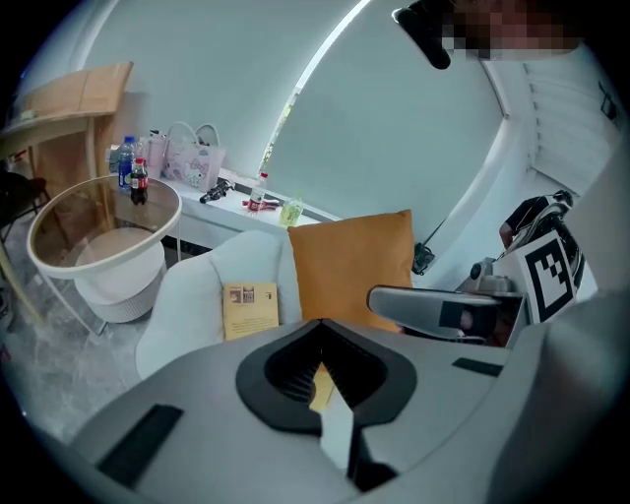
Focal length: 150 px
- pixel (338, 280) distance from lens: 39 centimeters.
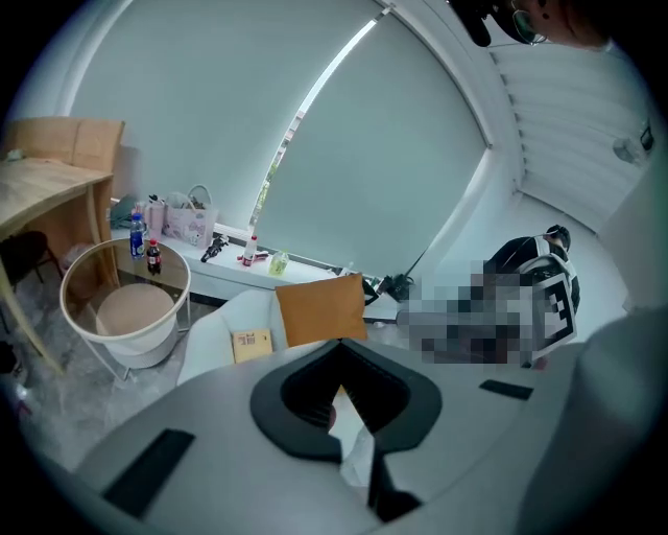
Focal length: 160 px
- pixel (332, 235) distance from lens: 119 centimeters.
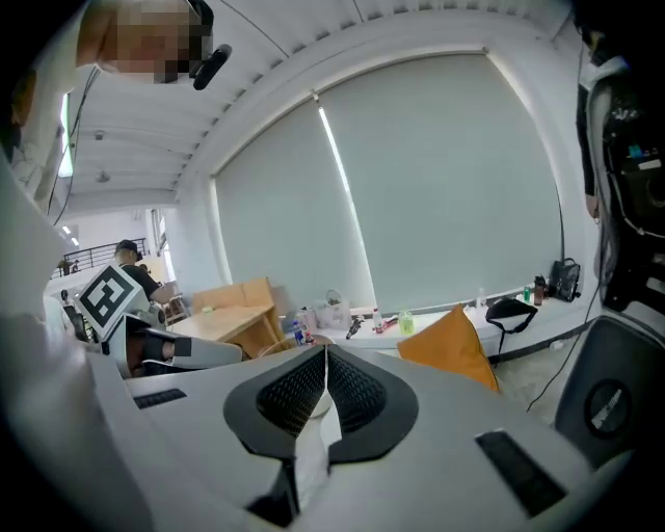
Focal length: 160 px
- pixel (328, 303) distance from lens: 134 centimeters.
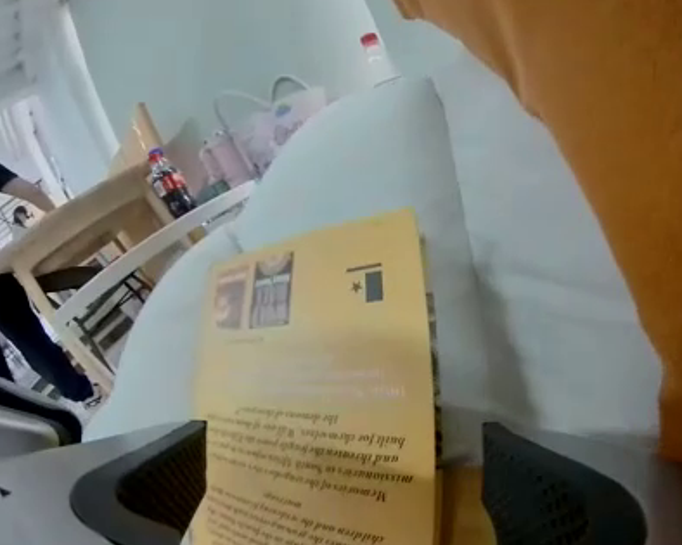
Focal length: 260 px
- pixel (381, 189) distance from lens: 18 centimeters.
